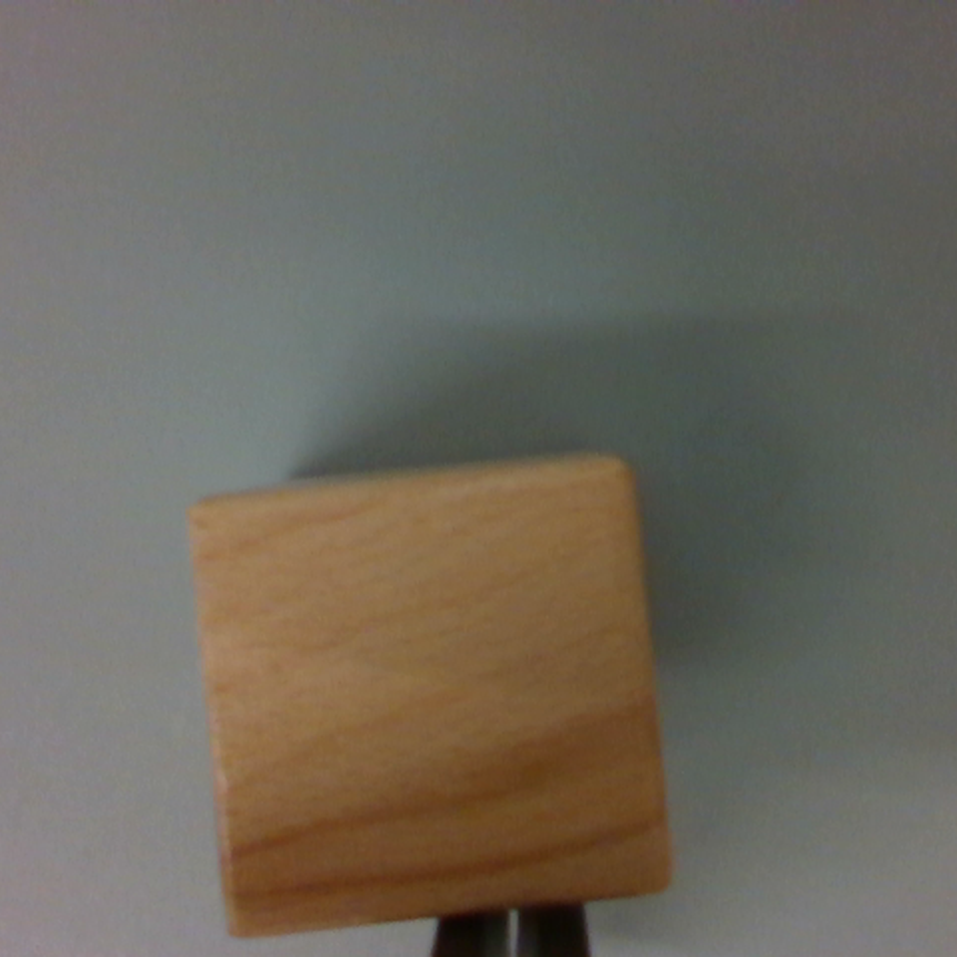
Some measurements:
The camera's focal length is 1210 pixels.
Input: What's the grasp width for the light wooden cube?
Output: 42 millimetres.
